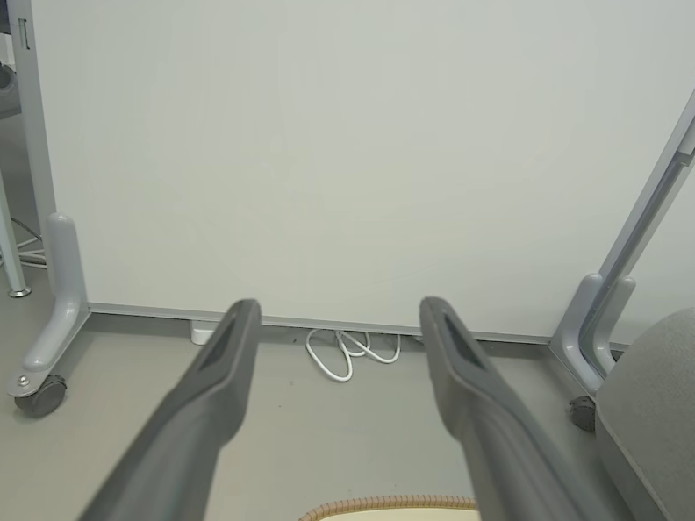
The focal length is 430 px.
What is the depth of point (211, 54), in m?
0.564
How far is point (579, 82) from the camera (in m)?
0.638
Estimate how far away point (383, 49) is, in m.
0.585
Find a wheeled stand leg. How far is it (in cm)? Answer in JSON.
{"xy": [35, 386], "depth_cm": 59.4}
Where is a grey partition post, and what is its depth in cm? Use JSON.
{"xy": [582, 339], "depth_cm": 91.8}
